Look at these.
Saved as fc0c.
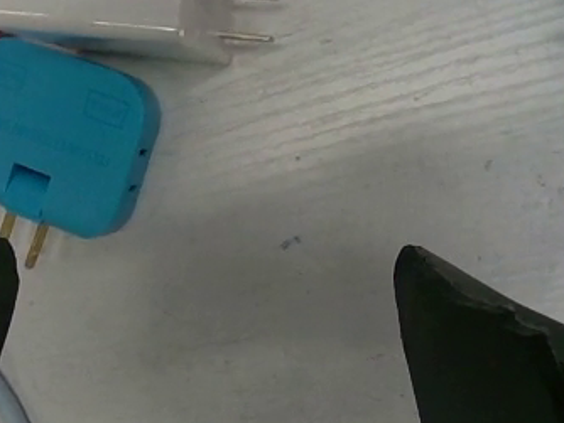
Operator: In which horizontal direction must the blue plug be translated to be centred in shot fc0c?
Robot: right
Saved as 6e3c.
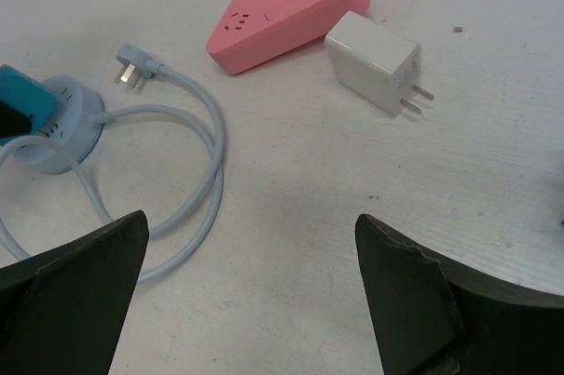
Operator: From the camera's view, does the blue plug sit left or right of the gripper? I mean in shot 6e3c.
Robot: left
